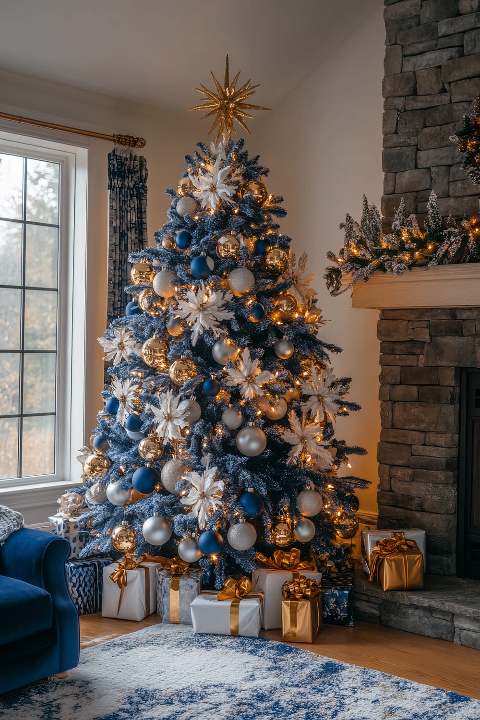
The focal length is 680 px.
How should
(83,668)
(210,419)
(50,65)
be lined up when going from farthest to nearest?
(50,65), (210,419), (83,668)

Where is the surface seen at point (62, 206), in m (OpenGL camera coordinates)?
(-1.13, 0.97, -4.33)

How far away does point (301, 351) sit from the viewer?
334 cm

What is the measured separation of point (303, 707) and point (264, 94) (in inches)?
155

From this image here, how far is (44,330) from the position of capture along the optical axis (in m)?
4.29

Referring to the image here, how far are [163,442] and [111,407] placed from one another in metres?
0.41

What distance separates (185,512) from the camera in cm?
323

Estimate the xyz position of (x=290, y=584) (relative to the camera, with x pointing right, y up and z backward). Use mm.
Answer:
(231, -1023, -3111)

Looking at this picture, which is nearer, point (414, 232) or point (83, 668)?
point (83, 668)

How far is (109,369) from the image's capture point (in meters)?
3.56

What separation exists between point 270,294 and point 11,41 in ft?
6.56

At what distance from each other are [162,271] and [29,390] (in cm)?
143

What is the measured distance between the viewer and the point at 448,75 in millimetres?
3555

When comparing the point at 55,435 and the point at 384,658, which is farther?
the point at 55,435

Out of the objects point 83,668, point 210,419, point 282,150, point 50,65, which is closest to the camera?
point 83,668

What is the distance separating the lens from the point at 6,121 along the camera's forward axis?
3.83m

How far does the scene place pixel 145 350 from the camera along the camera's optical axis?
329cm

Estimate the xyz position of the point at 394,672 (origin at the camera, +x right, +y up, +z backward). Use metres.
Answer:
(0.62, -1.24, -2.71)

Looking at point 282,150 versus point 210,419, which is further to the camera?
point 282,150

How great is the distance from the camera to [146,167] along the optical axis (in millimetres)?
4449

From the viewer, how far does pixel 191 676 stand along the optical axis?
8.63 feet

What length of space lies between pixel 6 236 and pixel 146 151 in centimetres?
112

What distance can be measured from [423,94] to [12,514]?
2952mm
